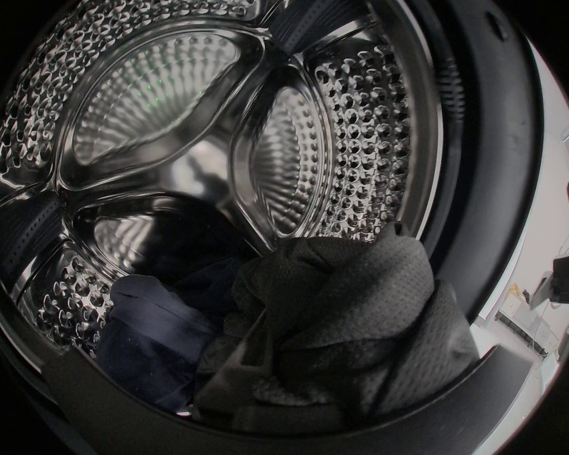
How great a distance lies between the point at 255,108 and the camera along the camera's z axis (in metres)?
0.194

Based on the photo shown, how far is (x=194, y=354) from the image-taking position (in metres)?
0.103

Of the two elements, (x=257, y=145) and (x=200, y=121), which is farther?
(x=257, y=145)

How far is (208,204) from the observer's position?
209 millimetres

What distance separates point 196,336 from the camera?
115mm

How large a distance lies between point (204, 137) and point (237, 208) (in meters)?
0.113

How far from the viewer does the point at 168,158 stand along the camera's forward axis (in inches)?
6.20

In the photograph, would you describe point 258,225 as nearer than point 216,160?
No

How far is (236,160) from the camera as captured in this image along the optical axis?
0.204 m

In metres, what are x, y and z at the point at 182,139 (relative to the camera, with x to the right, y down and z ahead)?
(-0.130, -0.111, 0.157)

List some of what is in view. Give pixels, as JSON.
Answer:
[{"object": "drum", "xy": [356, 119]}]

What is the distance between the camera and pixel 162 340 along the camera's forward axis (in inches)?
3.58

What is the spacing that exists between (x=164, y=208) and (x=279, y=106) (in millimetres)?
241

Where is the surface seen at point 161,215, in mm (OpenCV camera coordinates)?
(-182, -17, 189)

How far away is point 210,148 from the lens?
0.591 feet

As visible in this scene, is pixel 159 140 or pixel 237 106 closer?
pixel 159 140

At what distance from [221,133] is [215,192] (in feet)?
0.270

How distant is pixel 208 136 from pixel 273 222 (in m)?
0.184
